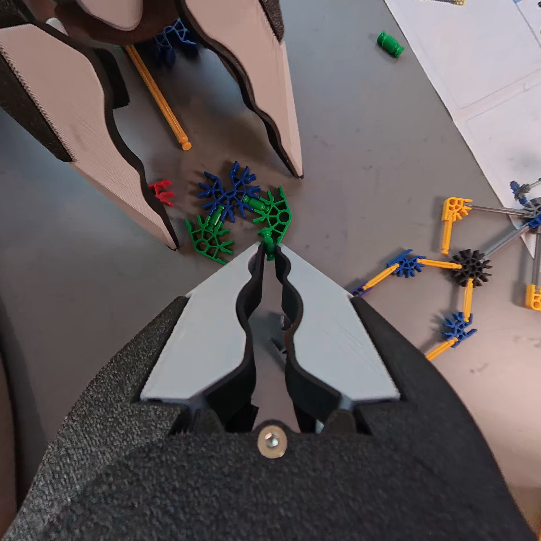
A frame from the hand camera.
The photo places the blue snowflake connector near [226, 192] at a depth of 6 inches.
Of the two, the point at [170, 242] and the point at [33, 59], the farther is the point at [170, 242].
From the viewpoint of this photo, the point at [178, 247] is 7 inches away.
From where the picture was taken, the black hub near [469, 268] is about 6 inches away.
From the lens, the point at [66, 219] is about 7 inches away.
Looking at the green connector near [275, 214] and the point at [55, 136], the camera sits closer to the point at [55, 136].
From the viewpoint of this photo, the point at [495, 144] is 6 inches away.
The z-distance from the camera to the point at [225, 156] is 7 inches.
